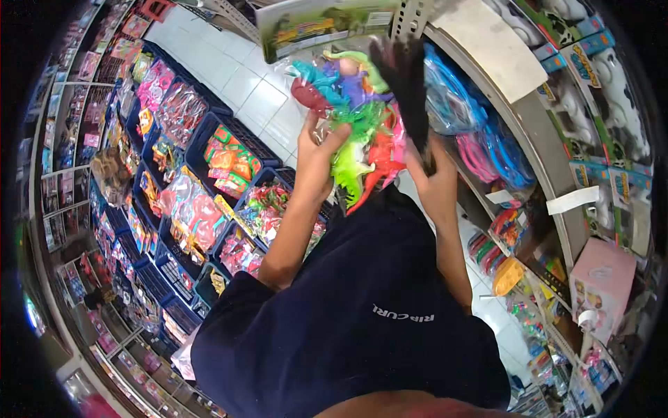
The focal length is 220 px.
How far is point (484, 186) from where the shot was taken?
0.641m

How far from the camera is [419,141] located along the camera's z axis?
250mm

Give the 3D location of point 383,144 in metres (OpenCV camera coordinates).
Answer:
(0.060, -0.093, 0.290)

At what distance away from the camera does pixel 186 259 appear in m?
1.547

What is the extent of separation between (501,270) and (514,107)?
2.916ft

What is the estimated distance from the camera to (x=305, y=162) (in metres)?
0.264

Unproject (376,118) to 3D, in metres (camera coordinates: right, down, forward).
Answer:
(0.048, -0.126, 0.272)

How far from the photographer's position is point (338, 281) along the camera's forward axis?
0.984 feet

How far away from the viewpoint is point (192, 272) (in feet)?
5.177

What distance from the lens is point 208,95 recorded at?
1192mm

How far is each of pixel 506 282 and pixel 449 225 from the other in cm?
85.8

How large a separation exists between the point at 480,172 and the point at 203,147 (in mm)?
1634

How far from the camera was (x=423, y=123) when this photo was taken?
24.1cm

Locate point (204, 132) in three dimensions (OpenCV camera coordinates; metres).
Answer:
(-0.941, -0.534, 1.190)

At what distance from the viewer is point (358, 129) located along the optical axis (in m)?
0.273
